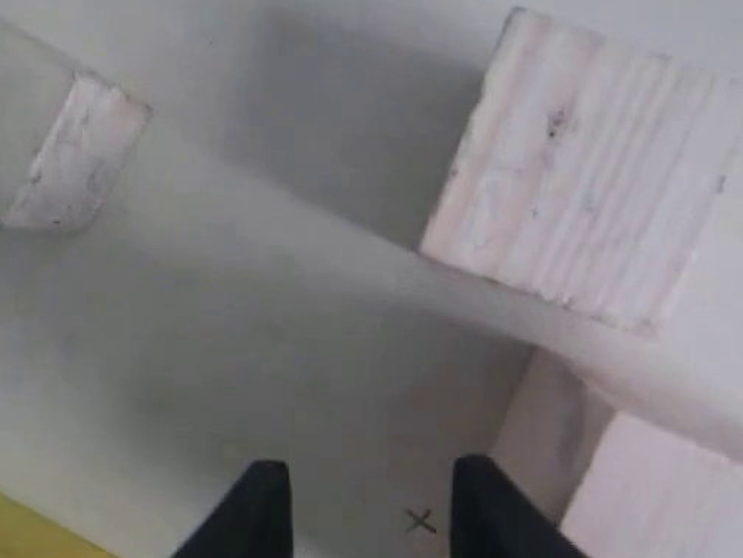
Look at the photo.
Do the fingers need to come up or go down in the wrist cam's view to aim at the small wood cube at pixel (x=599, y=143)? up
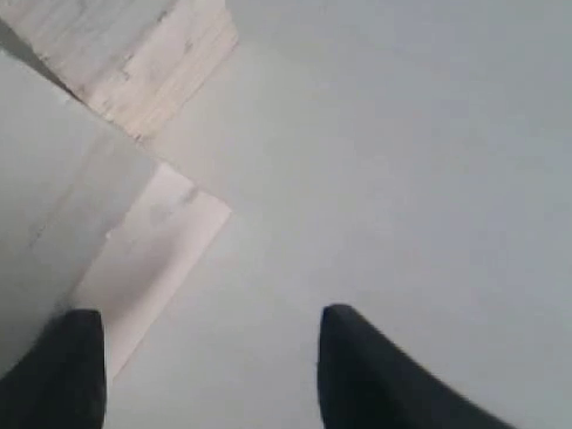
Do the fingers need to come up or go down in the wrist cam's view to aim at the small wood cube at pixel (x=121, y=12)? up
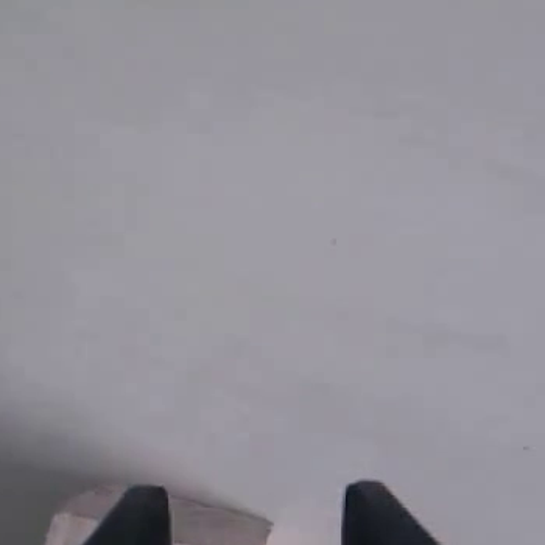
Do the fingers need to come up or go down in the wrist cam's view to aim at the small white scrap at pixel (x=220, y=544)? down
